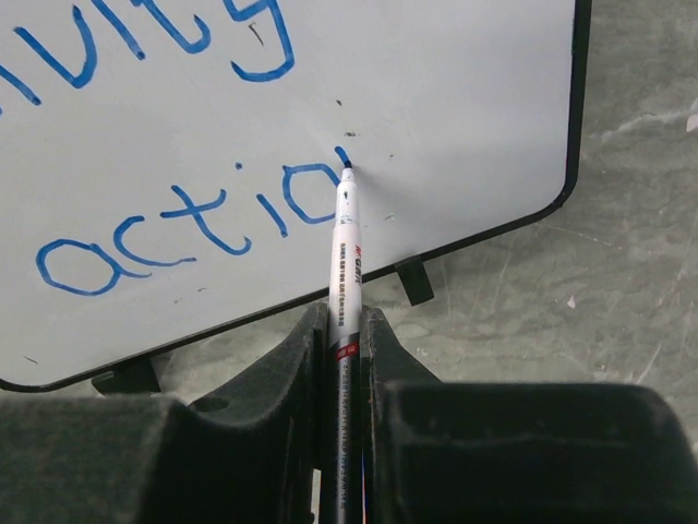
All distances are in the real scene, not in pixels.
(1) Quick check: how far is pixel (215, 284) from pixel (545, 265)?
Solution: Around 172 millimeters.
(2) Estimate the distance from the camera to pixel (621, 249).
Solution: Around 251 millimeters.
(3) Find the distance between pixel (284, 119) and the camera.
Solution: Around 165 millimeters.
(4) Say whether pixel (594, 185) is located less than 610 millimeters from the camera that shot this. (yes/no)
Solution: Yes.
(5) I want to know how far pixel (178, 255) is from the camera.
Solution: Around 201 millimeters.
(6) Report the depth value at pixel (521, 44).
Solution: Around 160 millimeters.
(7) Give the depth of pixel (545, 265) relative to the camera.
Solution: Around 254 millimeters.
